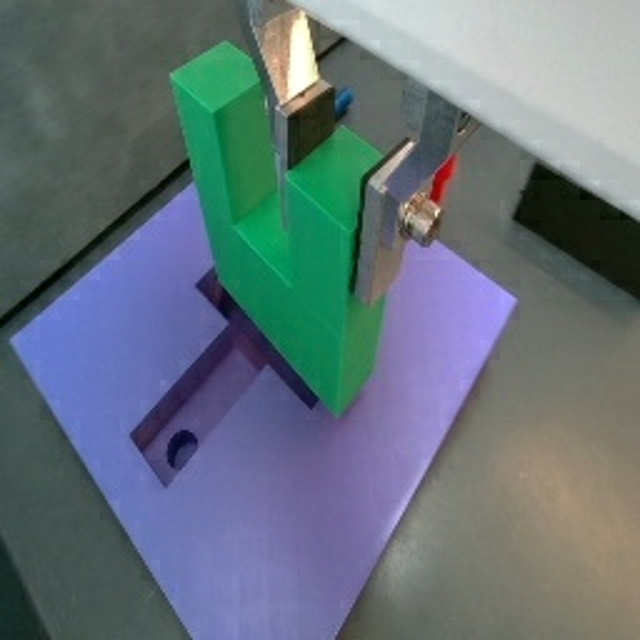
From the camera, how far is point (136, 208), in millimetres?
~371 millimetres
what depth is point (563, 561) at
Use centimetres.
~23.3 centimetres
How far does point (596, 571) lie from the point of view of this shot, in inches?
~9.1 inches
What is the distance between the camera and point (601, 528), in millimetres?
~241 millimetres
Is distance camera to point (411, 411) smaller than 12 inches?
Yep
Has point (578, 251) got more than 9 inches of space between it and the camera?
Yep
